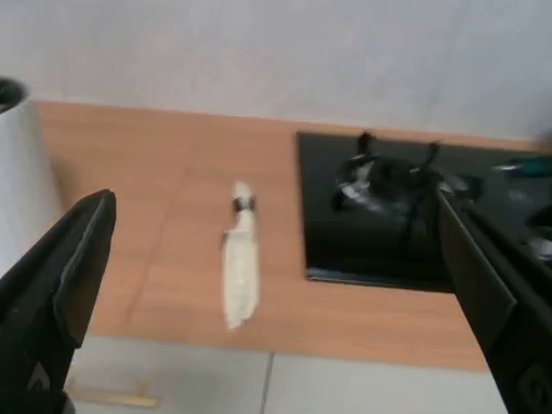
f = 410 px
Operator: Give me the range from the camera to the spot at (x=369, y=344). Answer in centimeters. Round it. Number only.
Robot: 44
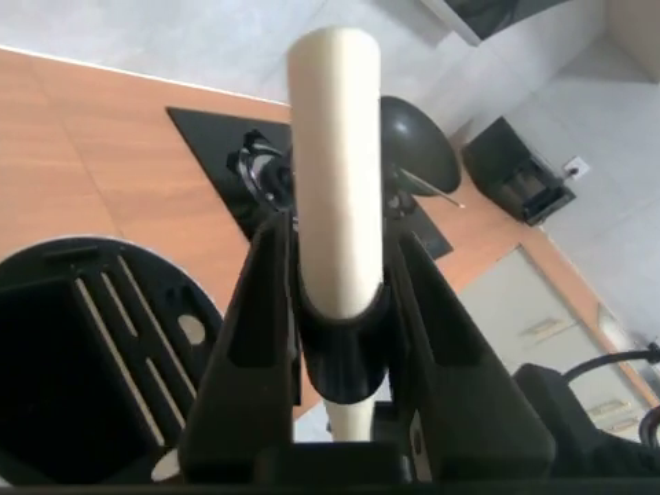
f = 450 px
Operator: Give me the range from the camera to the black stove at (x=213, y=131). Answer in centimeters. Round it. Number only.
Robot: 75
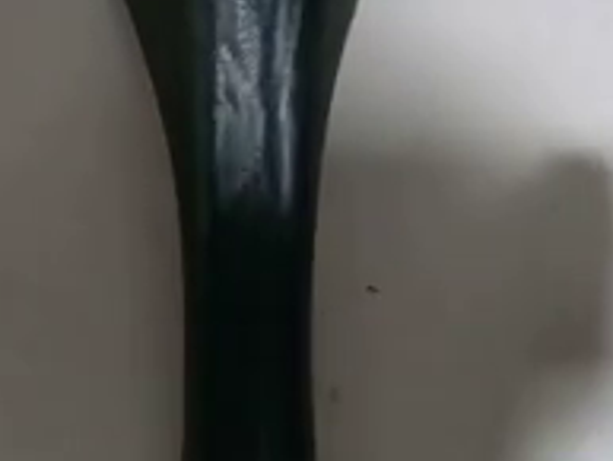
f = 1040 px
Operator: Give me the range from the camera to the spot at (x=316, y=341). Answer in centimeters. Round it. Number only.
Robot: 16
